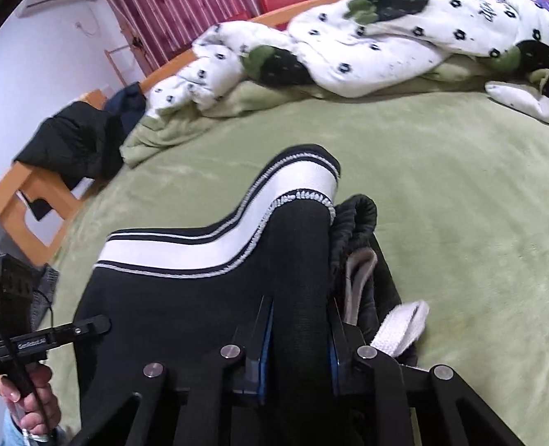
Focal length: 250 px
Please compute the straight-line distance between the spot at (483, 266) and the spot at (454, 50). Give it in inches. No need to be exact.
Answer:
That's roughly 18 inches.
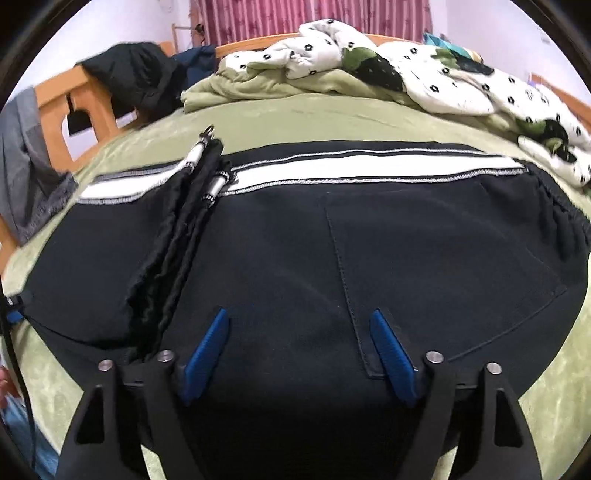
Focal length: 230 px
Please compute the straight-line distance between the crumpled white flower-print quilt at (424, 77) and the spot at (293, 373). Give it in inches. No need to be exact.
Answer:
That's roughly 28 inches.
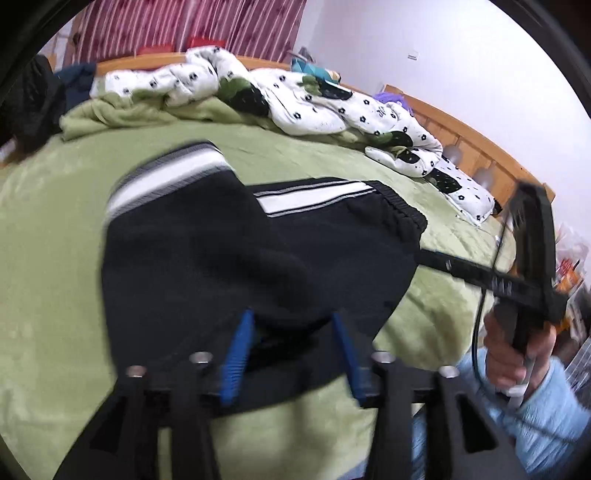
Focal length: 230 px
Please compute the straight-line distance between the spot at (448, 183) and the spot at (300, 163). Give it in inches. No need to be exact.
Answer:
That's roughly 29 inches.
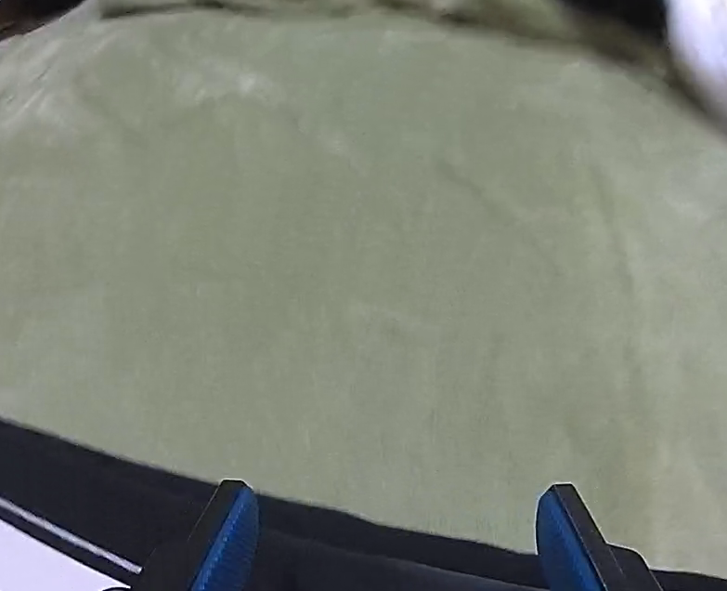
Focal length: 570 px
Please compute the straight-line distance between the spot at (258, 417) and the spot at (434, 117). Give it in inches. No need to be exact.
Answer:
That's roughly 11 inches.
